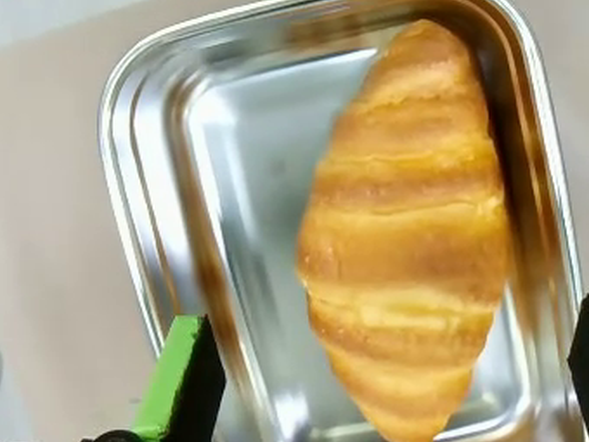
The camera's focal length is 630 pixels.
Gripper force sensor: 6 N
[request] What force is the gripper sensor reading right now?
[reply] The gripper force sensor reads 6 N.
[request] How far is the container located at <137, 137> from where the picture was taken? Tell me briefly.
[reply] About 0.190 metres from the camera.
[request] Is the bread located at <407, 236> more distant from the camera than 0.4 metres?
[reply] no
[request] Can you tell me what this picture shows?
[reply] It shows a golden-brown croissant in a shiny metal tray, seen from above.
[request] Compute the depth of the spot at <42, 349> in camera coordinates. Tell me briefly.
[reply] Depth: 0.258 metres.
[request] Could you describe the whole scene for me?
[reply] A croissant lies in a shiny metal tray with rounded corners, which rests on a pale beige surface. Parts of a black gripper, one with a bright green piece, show at the edges of the view.
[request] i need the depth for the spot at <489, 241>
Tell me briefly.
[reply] Somewhere near 0.181 metres.
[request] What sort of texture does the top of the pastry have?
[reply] Ridged, layered bands
